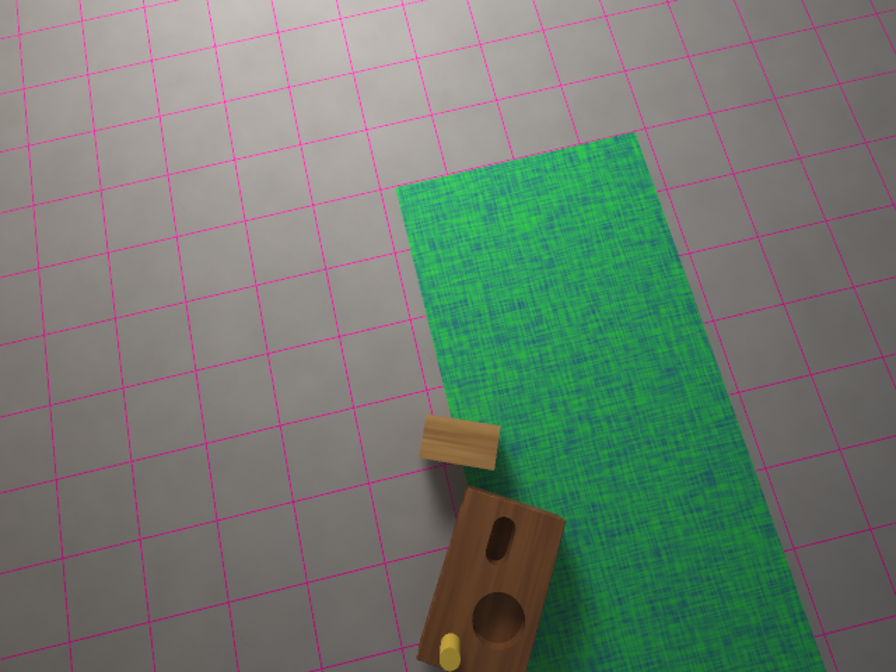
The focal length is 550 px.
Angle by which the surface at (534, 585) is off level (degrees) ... 0
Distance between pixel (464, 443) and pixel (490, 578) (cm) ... 8.5
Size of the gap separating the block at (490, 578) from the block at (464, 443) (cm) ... 1.3
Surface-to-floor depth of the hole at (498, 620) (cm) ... 1.2
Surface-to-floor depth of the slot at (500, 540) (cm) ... 1.6
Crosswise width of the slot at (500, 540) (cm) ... 1.5
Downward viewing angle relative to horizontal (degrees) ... 78
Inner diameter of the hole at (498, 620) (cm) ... 3.3
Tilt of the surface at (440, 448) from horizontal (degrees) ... 0
